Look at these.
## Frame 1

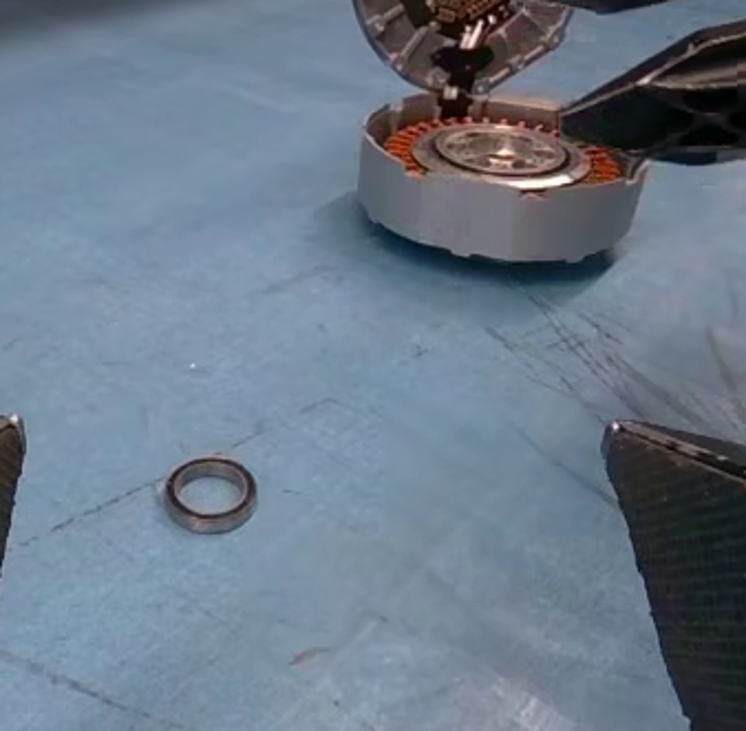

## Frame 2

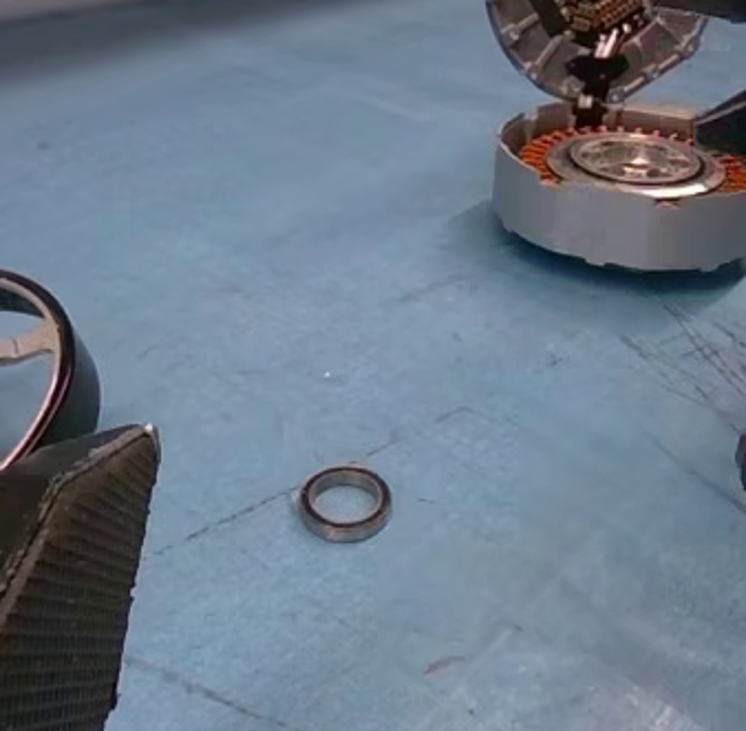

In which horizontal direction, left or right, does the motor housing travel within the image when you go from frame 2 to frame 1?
left
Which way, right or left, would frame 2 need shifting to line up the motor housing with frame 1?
left
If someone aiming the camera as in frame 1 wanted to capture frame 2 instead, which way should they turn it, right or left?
left
